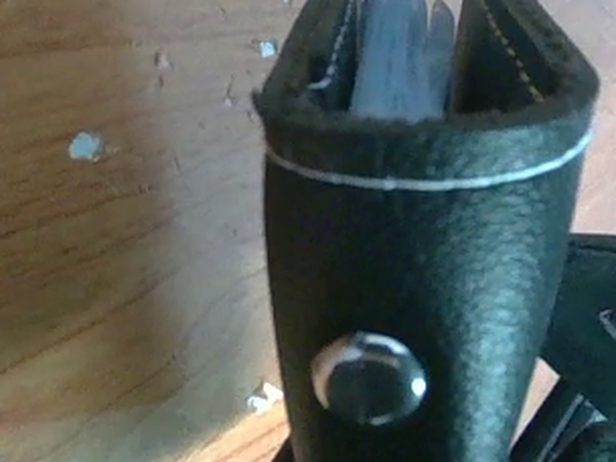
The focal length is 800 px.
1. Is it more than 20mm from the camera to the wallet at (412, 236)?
yes
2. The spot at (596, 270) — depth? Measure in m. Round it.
0.12m from the camera.
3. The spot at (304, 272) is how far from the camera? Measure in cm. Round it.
Looks like 5cm.
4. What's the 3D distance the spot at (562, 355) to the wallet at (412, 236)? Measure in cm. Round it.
I get 10cm.
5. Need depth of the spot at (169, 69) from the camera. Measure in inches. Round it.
Looks like 5in.
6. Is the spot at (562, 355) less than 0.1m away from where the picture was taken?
no
